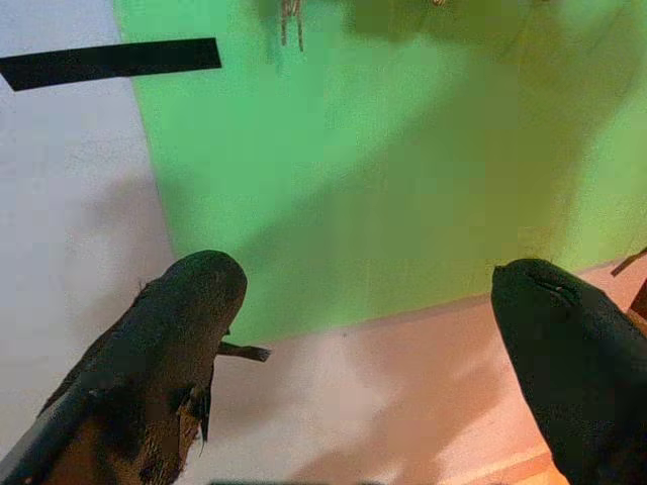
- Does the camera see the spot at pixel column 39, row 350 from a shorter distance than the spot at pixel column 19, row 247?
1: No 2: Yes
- 1
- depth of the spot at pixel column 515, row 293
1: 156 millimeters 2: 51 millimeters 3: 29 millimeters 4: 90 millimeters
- 4
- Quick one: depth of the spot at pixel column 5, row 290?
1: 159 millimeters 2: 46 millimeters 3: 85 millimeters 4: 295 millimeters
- 4
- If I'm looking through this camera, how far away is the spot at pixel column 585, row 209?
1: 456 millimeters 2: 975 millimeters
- 1
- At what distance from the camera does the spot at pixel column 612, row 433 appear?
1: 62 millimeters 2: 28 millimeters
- 1
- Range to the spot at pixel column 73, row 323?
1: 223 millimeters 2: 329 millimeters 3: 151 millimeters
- 2
